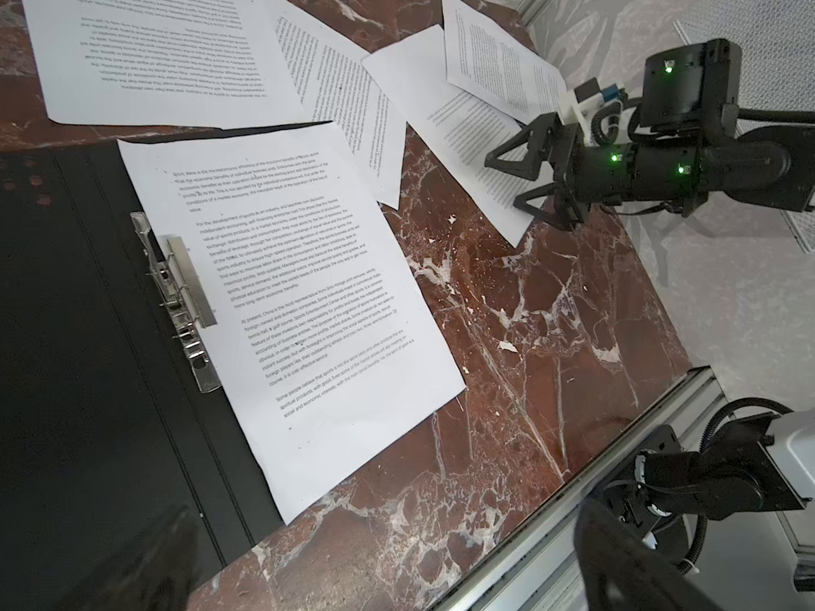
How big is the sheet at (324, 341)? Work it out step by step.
True size ≈ 29.8 cm
Edges: (232, 138), (375, 454)
Apparent size = sqrt((375 - 232)^2 + (454 - 138)^2) = 347 px
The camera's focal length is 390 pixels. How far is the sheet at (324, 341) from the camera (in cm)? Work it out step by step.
Distance = focal length * true size / apparent size = 390 * 29.8 / 347 = 33.5 cm
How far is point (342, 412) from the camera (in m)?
0.326
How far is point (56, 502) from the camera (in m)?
0.225
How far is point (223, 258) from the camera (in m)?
0.318
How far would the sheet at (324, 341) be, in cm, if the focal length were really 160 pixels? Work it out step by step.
Distance = focal length * true size / apparent size = 160 * 29.8 / 347 = 13.7 cm
